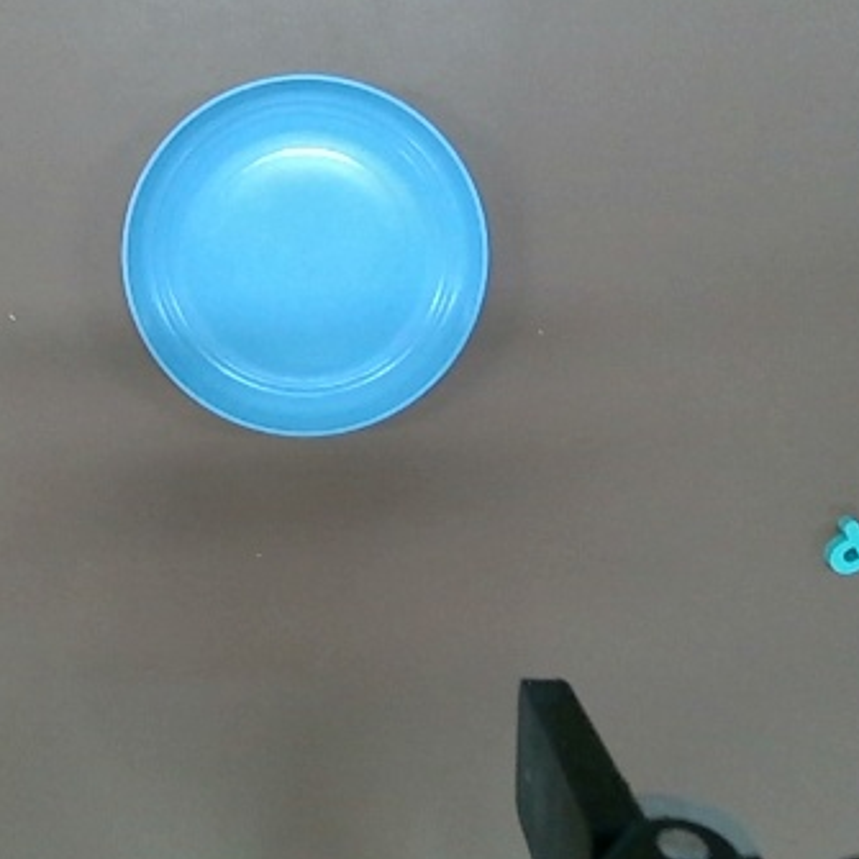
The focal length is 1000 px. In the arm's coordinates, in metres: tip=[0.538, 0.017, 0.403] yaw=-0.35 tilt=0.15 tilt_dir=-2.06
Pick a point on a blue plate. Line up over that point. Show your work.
Blue plate: at (308, 224)
Where the gripper would land: (285, 267)
Offset right in the image ≈ 0.013 m
Offset up in the image ≈ 0.024 m
Image right, in the arm's axes = (cos(yaw), sin(yaw)) = (cos(-0.35), sin(-0.35)) = (0.939, -0.343)
Image up, in the arm's axes = (-sin(yaw), cos(yaw)) = (0.343, 0.939)
Move = offset right · image right + offset up · image up = 0.013 · (0.939, -0.343) + 0.024 · (0.343, 0.939) = (0.020, 0.018) m
Goal = tip + move = (0.538, 0.017) + (0.020, 0.018) = (0.558, 0.035) m
Distance to move = √(0.020² + 0.018²) = 0.027 m
Lined up already (within 0.02 m)? 0.027 ≥ 0.02, so no
